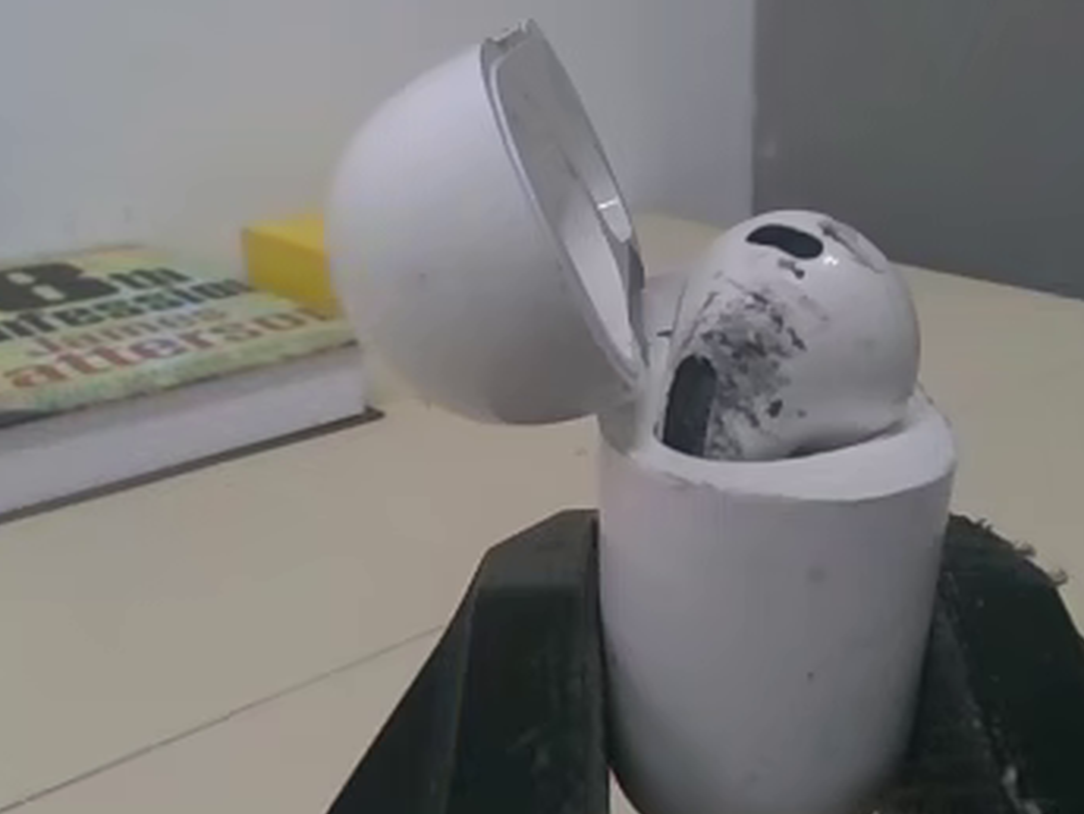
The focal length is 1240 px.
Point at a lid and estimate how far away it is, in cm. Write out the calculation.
Pixel: (488, 271)
Opposite edges: (411, 85), (559, 418)
Size in the image = √((559 - 411)² + (418 - 85)²) = 364 px
Actual size ≈ 2.0 cm
Depth = focal length · actual size / size in the image = 1240 · 2.0 / 364 = 6.8 cm
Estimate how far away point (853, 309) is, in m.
0.07
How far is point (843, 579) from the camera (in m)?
0.07
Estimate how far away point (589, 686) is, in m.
0.07
